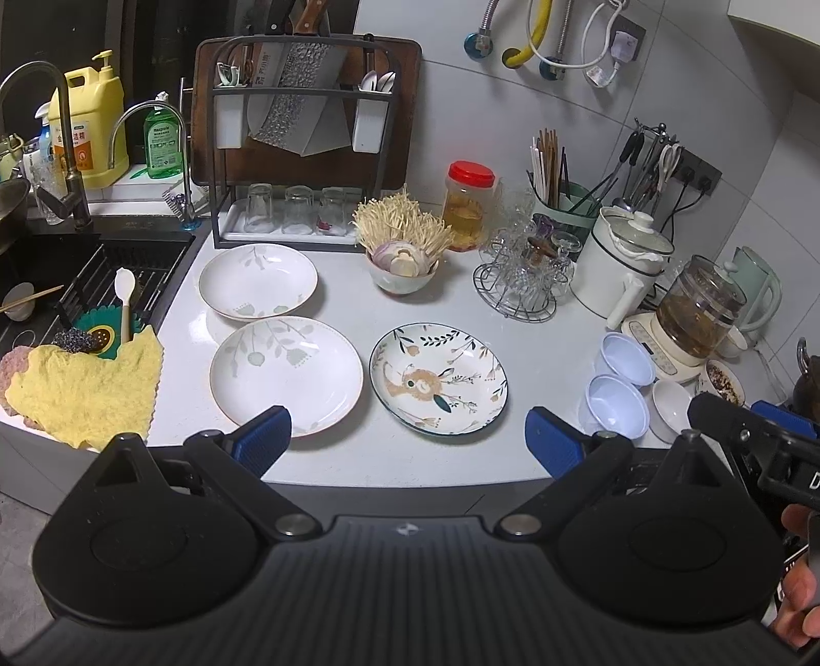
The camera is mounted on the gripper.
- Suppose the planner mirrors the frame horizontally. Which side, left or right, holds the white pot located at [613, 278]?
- left
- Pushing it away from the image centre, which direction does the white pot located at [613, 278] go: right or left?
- right
